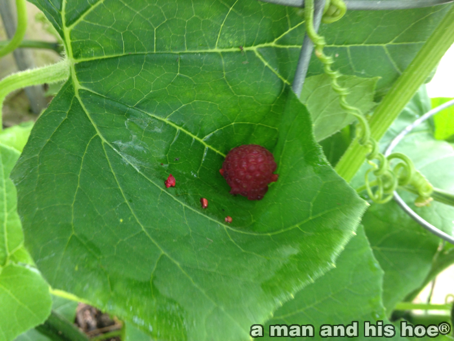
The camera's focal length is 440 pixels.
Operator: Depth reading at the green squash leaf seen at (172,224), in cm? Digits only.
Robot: 14.5
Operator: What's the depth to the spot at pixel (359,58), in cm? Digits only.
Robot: 16.7
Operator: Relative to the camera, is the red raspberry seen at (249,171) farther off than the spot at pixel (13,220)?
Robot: no
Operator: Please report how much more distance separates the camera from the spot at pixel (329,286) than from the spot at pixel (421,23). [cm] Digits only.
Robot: 3.7
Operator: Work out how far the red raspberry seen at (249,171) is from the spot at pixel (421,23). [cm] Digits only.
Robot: 8.4
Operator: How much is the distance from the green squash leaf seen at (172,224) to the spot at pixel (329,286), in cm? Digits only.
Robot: 9.2
